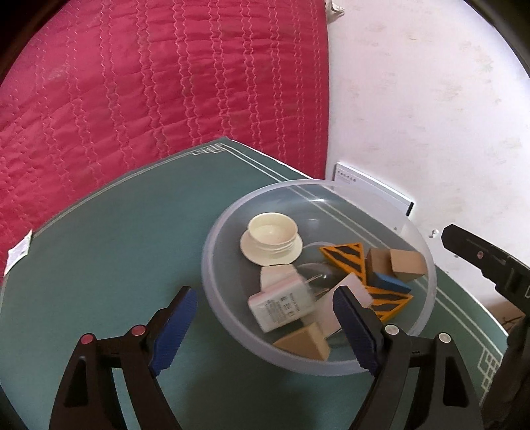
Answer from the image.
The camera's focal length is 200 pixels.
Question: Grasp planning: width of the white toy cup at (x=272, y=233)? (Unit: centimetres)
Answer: 4.8 cm

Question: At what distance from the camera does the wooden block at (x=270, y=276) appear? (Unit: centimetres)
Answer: 16.0 cm

